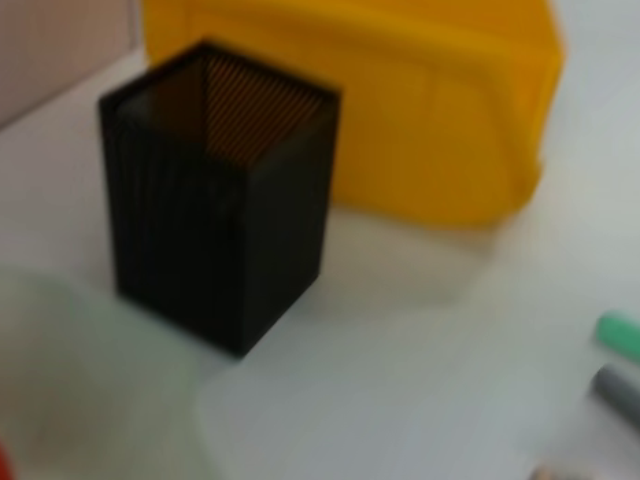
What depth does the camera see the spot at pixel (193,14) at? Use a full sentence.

The camera's distance to the spot at pixel (193,14) comes out to 40.6 centimeters.

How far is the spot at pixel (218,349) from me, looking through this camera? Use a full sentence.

The spot at pixel (218,349) has a depth from the camera of 37.3 centimeters.

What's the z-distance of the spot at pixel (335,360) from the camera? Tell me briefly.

The spot at pixel (335,360) sits 37.8 centimeters from the camera.

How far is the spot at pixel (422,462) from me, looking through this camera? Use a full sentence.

The spot at pixel (422,462) lies at roughly 34.2 centimeters from the camera.

